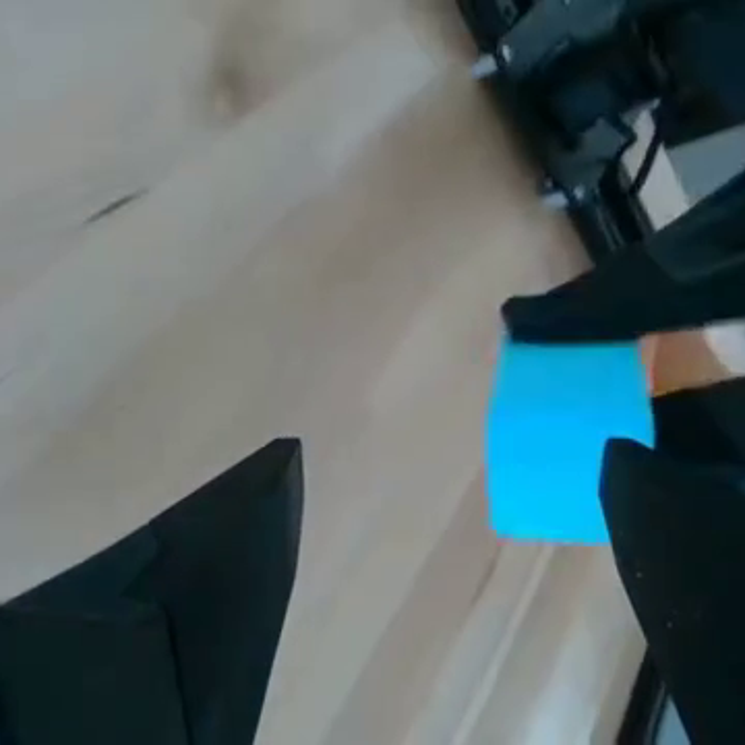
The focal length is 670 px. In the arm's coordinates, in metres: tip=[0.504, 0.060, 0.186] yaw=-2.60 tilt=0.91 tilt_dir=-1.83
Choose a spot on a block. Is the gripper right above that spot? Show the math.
Block: at (568, 439)
Going straight down, the gripper lands at: (50, 506)
Error right in the picture: about 0.032 m
Error up in the picture: about 0.010 m
Picture right, in the arm's axes = (cos(yaw), sin(yaw)) = (cos(-2.60), sin(-2.60)) = (-0.857, -0.516)
Picture up, in the arm's axes = (-sin(yaw), cos(yaw)) = (0.516, -0.857)
Move = error right * picture right + error up * picture up = 0.032 * (-0.857, -0.516) + 0.010 * (0.516, -0.857) = (-0.022, -0.025) m
Target = tip + move = (0.504, 0.060) + (-0.022, -0.025) = (0.482, 0.035) m
Distance to move = sqrt((-0.022)^2 + (-0.025)^2) = 0.033 m
Lined up (within 0.02 m)? 0.033 >= 0.02, so no
